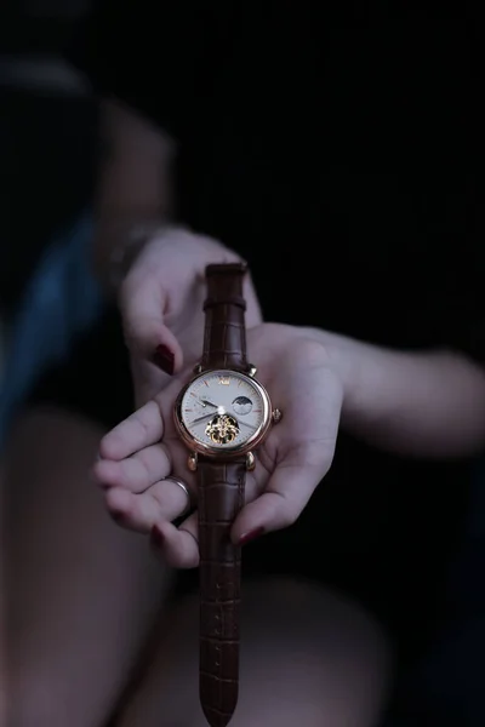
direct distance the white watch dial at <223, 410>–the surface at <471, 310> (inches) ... 6.6
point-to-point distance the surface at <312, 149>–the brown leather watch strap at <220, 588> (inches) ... 10.6
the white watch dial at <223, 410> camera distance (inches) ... 18.6
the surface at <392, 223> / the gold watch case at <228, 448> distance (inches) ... 7.2
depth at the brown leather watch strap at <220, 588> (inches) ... 17.2
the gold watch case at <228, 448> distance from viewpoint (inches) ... 18.1
